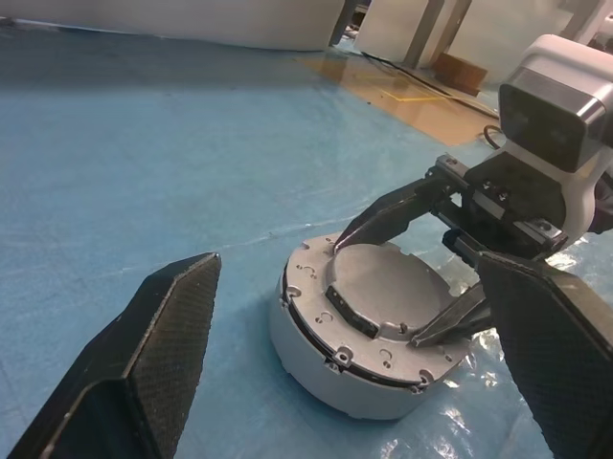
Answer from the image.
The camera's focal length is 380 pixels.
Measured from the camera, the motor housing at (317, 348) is 15.3 cm away.
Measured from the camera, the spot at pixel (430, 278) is 18.9 cm away.
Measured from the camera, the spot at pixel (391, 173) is 40.0 cm away.
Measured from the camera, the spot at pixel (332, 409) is 16.5 cm away.
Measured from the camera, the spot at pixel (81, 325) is 16.5 cm away.
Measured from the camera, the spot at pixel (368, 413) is 16.0 cm away.
